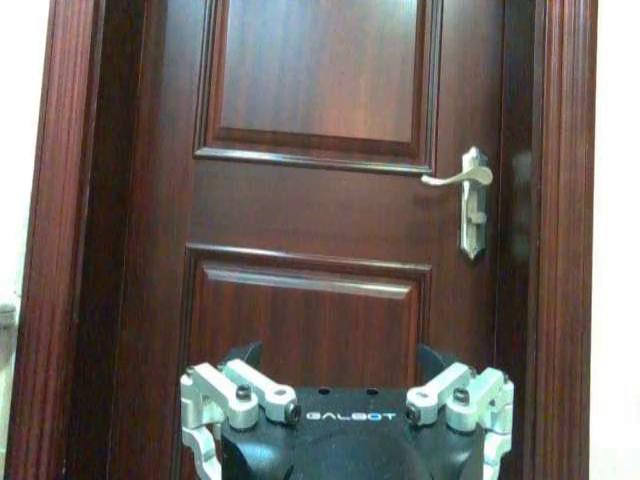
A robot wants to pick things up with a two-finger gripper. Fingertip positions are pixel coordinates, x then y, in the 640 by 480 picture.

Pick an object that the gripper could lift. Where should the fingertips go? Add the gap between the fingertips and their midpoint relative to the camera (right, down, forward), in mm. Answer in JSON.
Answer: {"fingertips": [[450, 170], [451, 195]], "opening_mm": 32, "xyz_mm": [218, -79, 565]}

